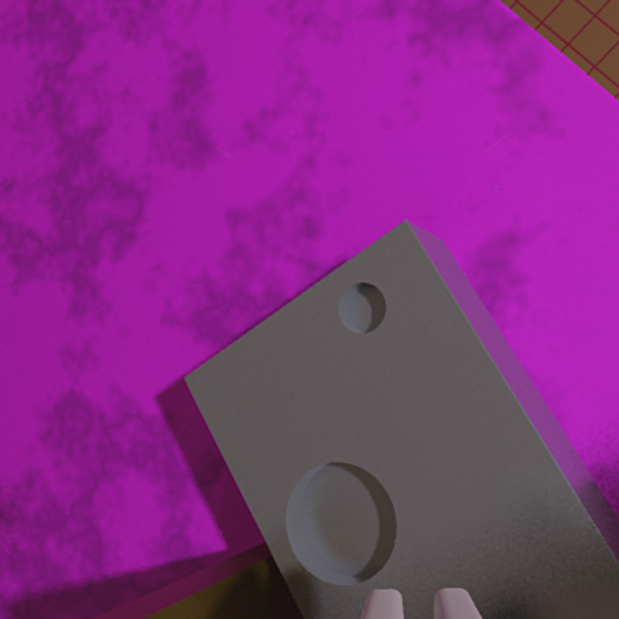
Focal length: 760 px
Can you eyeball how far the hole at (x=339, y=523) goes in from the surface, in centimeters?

1

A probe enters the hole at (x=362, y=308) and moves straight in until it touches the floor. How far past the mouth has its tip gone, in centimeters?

1

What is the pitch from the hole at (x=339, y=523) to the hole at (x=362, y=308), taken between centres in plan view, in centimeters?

8

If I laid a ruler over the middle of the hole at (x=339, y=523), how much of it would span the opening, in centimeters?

4

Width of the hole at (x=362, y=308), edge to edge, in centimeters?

2

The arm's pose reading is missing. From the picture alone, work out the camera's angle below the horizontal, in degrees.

64

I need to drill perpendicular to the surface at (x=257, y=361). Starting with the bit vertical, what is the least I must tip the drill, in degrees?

0

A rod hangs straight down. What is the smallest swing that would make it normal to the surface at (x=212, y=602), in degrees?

90

